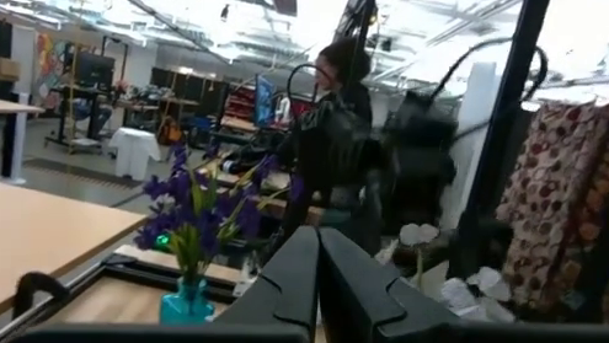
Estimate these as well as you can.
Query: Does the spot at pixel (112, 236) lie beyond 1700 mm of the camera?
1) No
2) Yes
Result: 1)
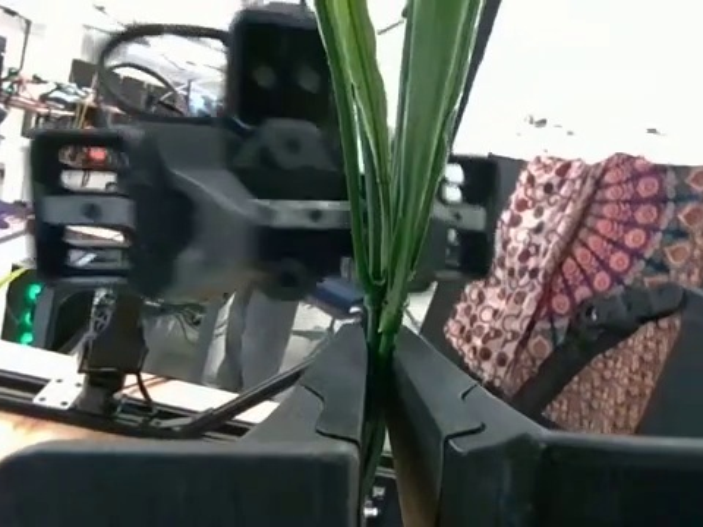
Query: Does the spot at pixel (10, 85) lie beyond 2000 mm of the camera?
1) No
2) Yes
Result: 2)
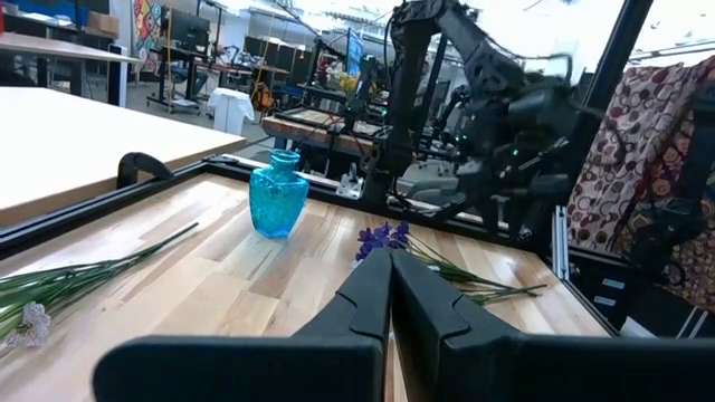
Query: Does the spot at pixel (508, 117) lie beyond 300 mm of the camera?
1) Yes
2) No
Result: 1)
